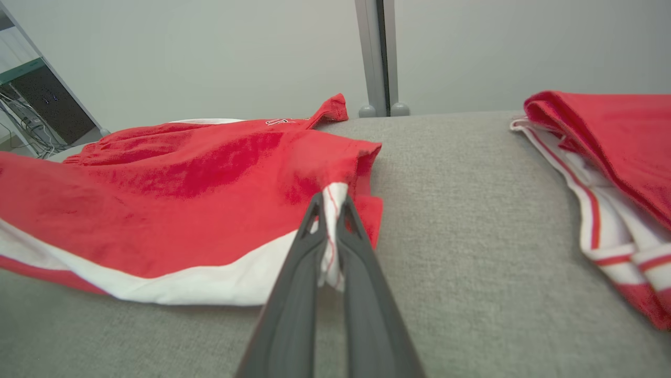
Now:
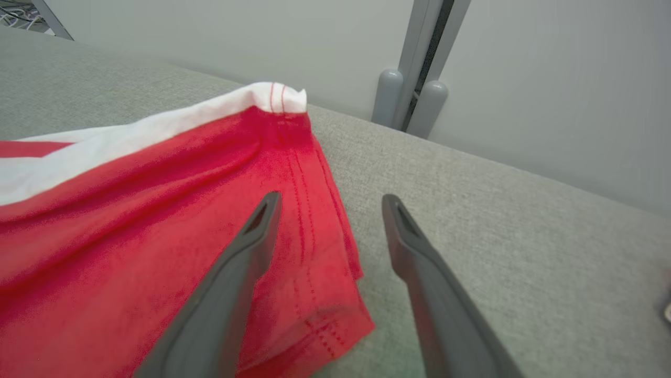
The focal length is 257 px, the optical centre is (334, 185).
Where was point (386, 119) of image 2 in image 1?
hidden
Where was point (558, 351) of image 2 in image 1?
[485, 144]
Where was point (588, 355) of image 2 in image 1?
[506, 142]
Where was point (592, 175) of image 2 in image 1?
hidden
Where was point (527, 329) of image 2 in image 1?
[465, 141]
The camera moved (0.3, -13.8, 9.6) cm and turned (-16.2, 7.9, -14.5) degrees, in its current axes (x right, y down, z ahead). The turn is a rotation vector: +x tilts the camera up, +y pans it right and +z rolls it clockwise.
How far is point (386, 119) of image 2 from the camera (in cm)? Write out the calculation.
Same point in image 1: hidden, so can't triangulate
Estimated depth ≈ 45.1 cm
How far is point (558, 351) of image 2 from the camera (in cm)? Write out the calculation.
Same point in image 1: (485, 144)
Lens distortion: too large to triangulate
Estimated depth ≈ 11.0 cm
